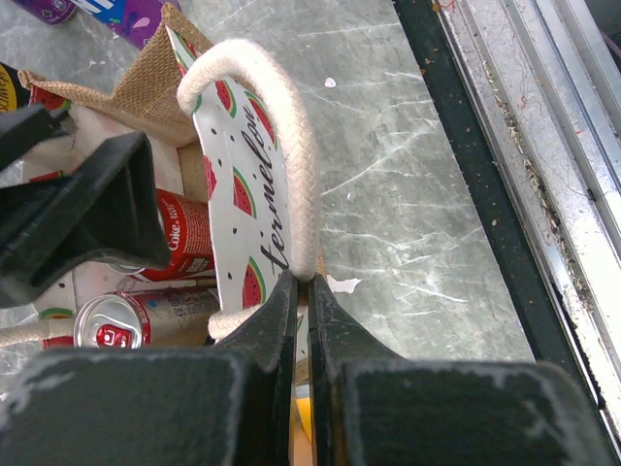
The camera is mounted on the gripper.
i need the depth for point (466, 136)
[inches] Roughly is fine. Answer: 12in.
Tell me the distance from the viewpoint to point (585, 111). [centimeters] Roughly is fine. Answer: 27cm.
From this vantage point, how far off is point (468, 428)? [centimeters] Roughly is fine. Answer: 3cm.
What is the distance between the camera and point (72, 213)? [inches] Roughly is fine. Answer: 5in.
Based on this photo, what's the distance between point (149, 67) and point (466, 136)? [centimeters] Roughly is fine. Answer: 24cm.
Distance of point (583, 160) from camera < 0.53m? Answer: Yes.
